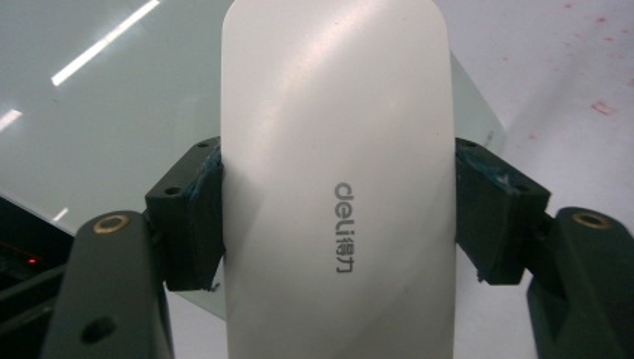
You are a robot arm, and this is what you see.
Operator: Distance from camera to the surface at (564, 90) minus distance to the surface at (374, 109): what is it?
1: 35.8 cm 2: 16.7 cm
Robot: 2
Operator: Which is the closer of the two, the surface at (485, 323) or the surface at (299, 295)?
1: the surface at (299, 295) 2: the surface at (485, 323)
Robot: 1
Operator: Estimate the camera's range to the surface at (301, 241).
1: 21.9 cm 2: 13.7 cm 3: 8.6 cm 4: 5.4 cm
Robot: 3
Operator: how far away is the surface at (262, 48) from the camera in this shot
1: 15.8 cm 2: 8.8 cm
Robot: 2
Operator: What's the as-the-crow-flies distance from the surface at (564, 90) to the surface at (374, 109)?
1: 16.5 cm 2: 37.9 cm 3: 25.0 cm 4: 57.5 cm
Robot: 3
